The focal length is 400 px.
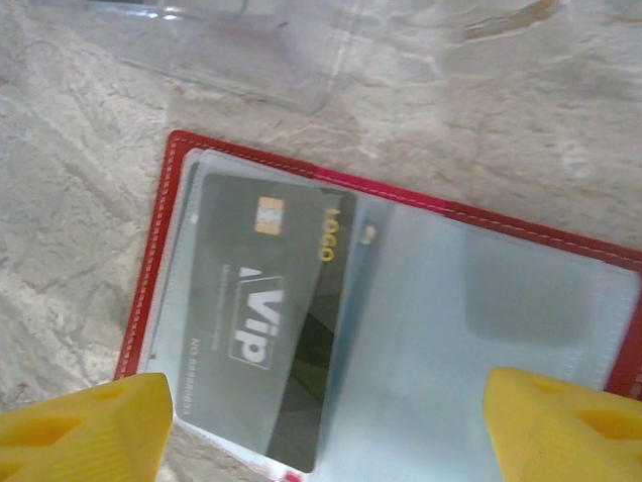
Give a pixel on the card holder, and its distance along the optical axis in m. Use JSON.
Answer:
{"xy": [453, 382], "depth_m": 0.108}

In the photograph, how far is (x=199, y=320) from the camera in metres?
0.14

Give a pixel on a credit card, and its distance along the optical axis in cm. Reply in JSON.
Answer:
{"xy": [273, 321], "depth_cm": 12.4}

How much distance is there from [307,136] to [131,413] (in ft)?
0.31

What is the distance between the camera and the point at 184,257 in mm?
137

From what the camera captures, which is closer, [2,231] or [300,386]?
[300,386]

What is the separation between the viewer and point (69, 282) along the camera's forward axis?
6.98 inches

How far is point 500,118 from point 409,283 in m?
0.05

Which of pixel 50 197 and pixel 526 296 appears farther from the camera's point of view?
pixel 50 197

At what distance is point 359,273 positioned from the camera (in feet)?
0.40

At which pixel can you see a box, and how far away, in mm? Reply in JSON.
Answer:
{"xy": [232, 50], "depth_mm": 141}

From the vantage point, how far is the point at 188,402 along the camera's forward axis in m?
0.14

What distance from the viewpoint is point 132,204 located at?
0.16m

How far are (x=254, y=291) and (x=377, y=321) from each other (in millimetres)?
39

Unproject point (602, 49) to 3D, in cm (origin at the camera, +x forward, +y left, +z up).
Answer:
(10.0, -7.2, 4.9)

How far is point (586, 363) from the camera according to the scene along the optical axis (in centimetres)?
10.2

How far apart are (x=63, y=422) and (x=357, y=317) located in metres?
0.08

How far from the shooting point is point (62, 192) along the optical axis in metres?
0.18

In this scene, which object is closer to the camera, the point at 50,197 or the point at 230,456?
the point at 230,456

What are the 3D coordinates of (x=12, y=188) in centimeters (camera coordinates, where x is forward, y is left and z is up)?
(19.1, 15.0, 2.6)
